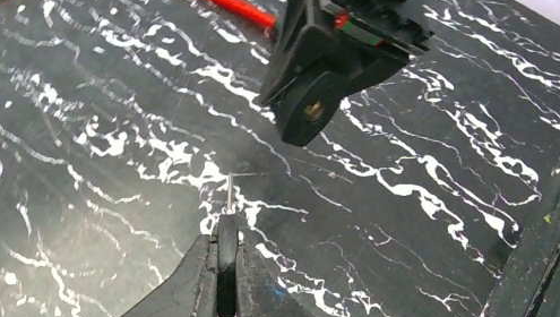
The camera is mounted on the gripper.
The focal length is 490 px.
Which lies at the greater depth: pixel (381, 215) or pixel (302, 23)? -> pixel (381, 215)
Which of the two, pixel (302, 18) or pixel (173, 10), is further from the camera? -> pixel (173, 10)
Would you say pixel (395, 159) is behind pixel (33, 256), depth-wise, from the camera's view? Return a boolean. -> true
Is pixel (389, 162) more distant from the camera than 100 centimeters? Return a boolean. -> false
How distant is pixel (33, 256) from pixel (302, 23)? -> 24.6 centimeters
What distance separates pixel (395, 159) from pixel (302, 18)? -> 21.2 centimeters
Can you estimate how far pixel (173, 10) is from pixel (389, 162)? -> 27.3 centimeters
